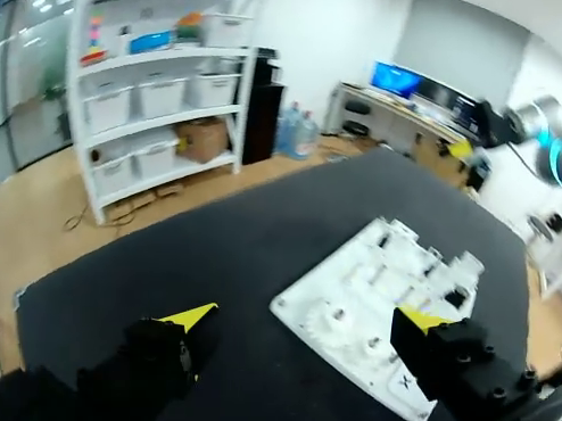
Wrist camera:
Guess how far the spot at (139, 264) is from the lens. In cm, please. 29.5 cm
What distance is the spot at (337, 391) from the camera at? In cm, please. 20.1 cm
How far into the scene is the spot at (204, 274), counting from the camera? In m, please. 0.302 m
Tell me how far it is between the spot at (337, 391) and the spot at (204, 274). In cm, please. 22.1 cm
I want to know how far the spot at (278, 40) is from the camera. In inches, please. 70.5 in
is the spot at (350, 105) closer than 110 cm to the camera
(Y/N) N
